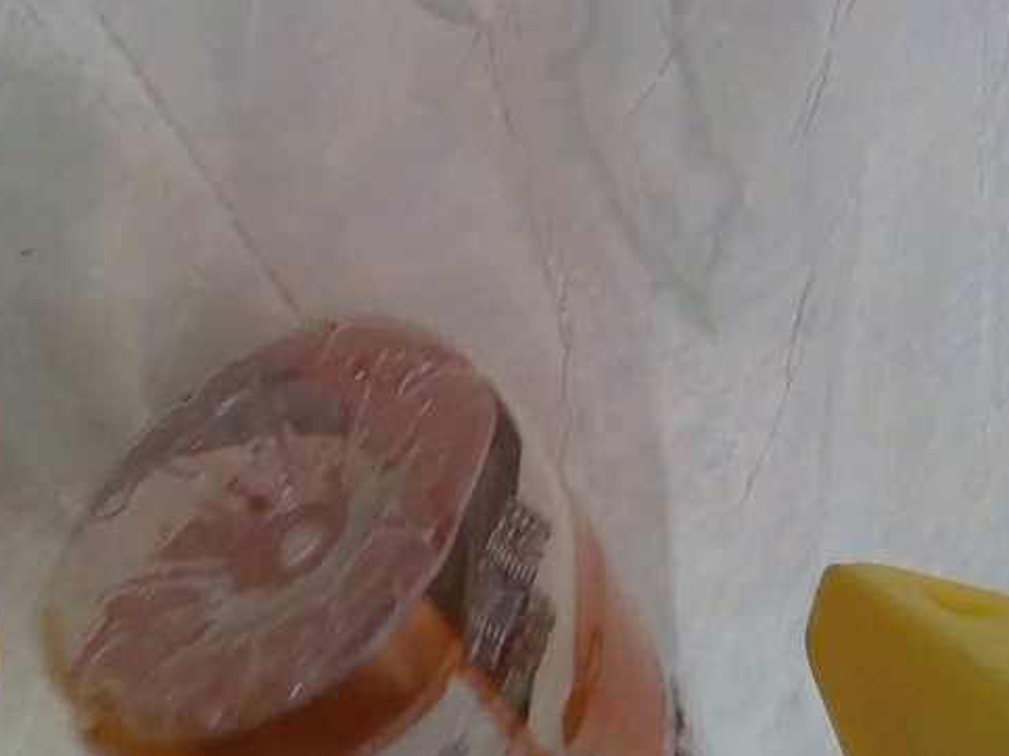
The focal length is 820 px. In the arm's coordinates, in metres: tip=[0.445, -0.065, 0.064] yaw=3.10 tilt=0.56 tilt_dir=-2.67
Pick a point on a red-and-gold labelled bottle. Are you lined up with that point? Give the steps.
Red-and-gold labelled bottle: pixel (333, 589)
Where the gripper would land: (400, 611)
Offset right in the picture ≈ -0.014 m
Offset up in the picture ≈ 0.012 m
Picture right, in the arm's axes = (cos(yaw), sin(yaw)) = (cos(3.10), sin(3.10)) = (-0.999, 0.042)
Picture up, in the arm's axes = (-sin(yaw), cos(yaw)) = (-0.042, -0.999)
Move = offset right × picture right + offset up × picture up = -0.014 × (-0.999, 0.042) + 0.012 × (-0.042, -0.999) = (0.013, -0.013) m
Target = tip + move = (0.445, -0.065) + (0.013, -0.013) = (0.458, -0.078) m
Length of the move = √(0.013² + (-0.013)²) = 0.018 m
Lined up (within 0.02 m)? 0.018 < 0.02, so yes
